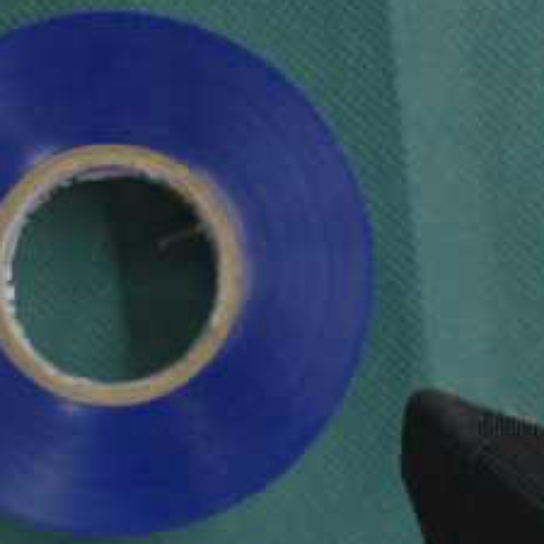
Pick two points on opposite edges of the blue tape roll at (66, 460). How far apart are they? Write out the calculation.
Real size ≈ 7.4 cm
Edges: (111, 13), (111, 533)
Size in pixels = 533 - 13 = 520 px
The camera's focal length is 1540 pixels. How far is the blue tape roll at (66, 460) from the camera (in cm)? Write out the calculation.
Depth = focal length * real size / size in pixels = 1540 * 7.4 / 520 = 21.9 cm
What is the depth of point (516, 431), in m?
0.14
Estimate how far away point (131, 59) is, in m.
0.22
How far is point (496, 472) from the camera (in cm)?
13.2
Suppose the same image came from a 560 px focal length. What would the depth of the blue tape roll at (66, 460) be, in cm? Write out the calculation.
Depth = focal length * real size / size in pixels = 560 * 7.4 / 520 = 8.0 cm
